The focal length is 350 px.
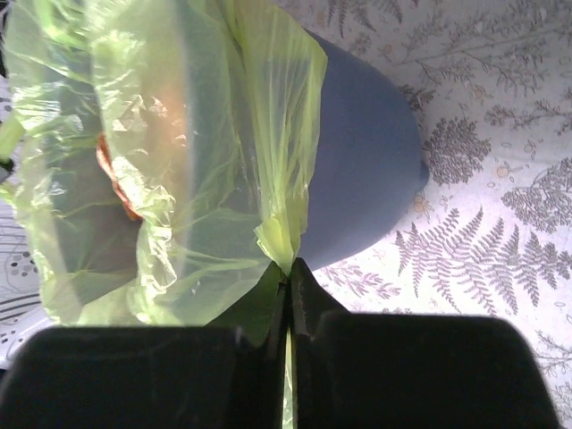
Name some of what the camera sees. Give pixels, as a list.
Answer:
- blue-grey bin [367,170]

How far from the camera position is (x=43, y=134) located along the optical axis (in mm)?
256

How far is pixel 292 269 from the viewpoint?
12.4 centimetres

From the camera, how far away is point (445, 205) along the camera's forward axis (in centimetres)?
33.7

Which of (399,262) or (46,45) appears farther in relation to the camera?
(399,262)

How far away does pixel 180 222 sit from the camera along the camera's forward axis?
134 millimetres

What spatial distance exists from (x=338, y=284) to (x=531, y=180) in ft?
0.769

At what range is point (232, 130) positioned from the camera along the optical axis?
0.427ft

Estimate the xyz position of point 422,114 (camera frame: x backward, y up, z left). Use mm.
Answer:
(-342, 104, -134)

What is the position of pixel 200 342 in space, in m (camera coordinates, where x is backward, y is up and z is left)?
(-0.033, -0.012, 0.008)

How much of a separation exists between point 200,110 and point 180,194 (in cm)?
3.2

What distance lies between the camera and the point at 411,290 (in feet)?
1.227

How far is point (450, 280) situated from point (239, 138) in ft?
0.968

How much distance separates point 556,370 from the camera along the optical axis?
11.45 inches

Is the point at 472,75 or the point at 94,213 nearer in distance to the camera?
the point at 94,213

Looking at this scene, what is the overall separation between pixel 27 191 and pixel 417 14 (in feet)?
1.230

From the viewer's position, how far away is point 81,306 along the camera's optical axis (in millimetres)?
242
